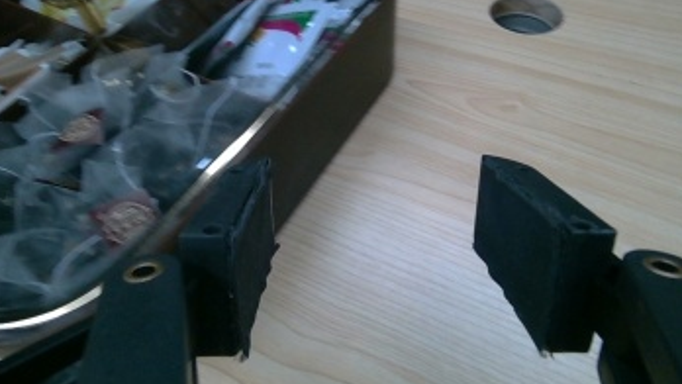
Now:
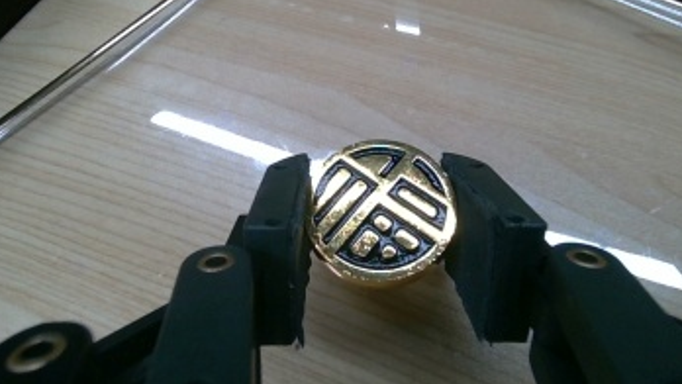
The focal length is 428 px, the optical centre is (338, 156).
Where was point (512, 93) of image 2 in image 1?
out of view
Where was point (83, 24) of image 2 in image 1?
[393, 157]
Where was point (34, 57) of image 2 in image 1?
[362, 180]
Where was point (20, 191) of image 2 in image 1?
[385, 291]
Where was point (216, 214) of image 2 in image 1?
hidden
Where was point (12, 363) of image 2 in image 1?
on the gripper
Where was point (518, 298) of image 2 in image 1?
on the gripper
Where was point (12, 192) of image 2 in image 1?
[379, 292]
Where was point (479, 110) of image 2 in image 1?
out of view
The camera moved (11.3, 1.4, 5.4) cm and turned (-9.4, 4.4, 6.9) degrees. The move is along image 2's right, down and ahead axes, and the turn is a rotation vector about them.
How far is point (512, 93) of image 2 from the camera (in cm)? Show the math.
Match in image 1: out of view, so can't triangulate
Estimated depth ~ 14.1 cm
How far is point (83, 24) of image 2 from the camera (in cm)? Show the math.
Match in image 1: (393, 157)
Lens distortion: small
Without the rotation = (393, 157) rotated by (9.4, -4.4, -6.9) degrees = (356, 82)
Disparity in x = 356 - 83 = 273 px
Pixels from centre = 356 - 338 = 18 px
Depth = (focal length * move right - pixels from centre * move ahead) / disparity = (428 * 11.3 - 18 * 5.4) / 273 = (4836.4 - 97.2) / 273 = 4739.2 / 273 = 17.4 cm
